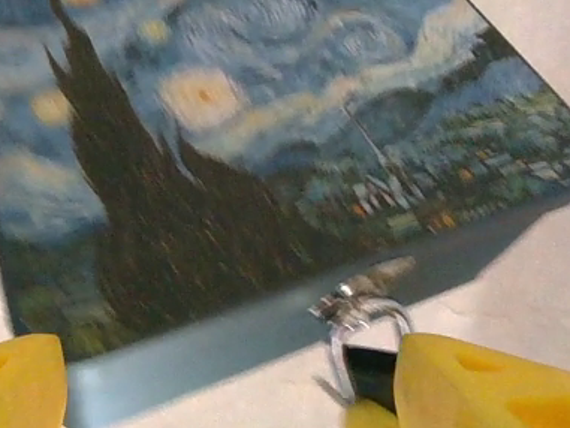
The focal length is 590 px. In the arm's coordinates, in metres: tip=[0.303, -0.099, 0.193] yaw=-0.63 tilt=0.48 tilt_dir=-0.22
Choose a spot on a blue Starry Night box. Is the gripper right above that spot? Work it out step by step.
Blue Starry Night box: pixel (250, 126)
Going straight down, the gripper lands at: (122, 225)
Offset right in the image ≈ 0.043 m
Offset up in the image ≈ 0.017 m
Image right, in the arm's axes = (cos(yaw), sin(yaw)) = (cos(-0.63), sin(-0.63)) = (0.808, -0.589)
Image up, in the arm's axes = (-sin(yaw), cos(yaw)) = (0.589, 0.808)
Move = offset right · image right + offset up · image up = 0.043 · (0.808, -0.589) + 0.017 · (0.589, 0.808) = (0.045, -0.012) m
Target = tip + move = (0.303, -0.099) + (0.045, -0.012) = (0.348, -0.111) m
Length of the move = √(0.045² + (-0.012)²) = 0.047 m
Lined up (within 0.02 m)? 0.047 ≥ 0.02, so no
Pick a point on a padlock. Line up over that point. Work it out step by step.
Padlock: pixel (368, 370)
Going straight down, the gripper lands at: (122, 225)
Offset right in the image ≈ 0.072 m
Offset up in the image ≈ -0.059 m
Image right, in the arm's axes = (cos(yaw), sin(yaw)) = (cos(-0.63), sin(-0.63)) = (0.808, -0.589)
Image up, in the arm's axes = (-sin(yaw), cos(yaw)) = (0.589, 0.808)
Move = offset right · image right + offset up · image up = 0.072 · (0.808, -0.589) + (-0.059) · (0.589, 0.808) = (0.023, -0.090) m
Target = tip + move = (0.303, -0.099) + (0.023, -0.090) = (0.326, -0.189) m
Length of the move = √(0.023² + (-0.090)²) = 0.093 m
Lined up before moving (within 0.02 m)? 0.093 ≥ 0.02, so no
